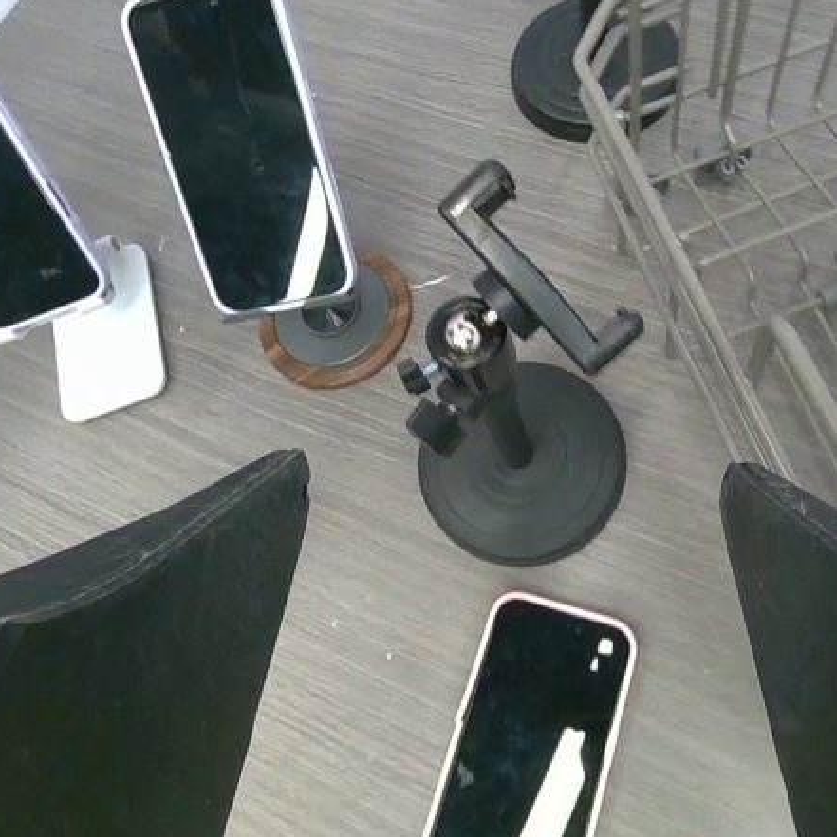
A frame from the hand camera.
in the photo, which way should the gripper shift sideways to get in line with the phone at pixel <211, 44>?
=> left
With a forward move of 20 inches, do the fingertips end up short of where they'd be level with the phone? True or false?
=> false
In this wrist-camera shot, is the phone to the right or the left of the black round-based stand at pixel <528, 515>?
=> left
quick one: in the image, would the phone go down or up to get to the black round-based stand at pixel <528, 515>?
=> down
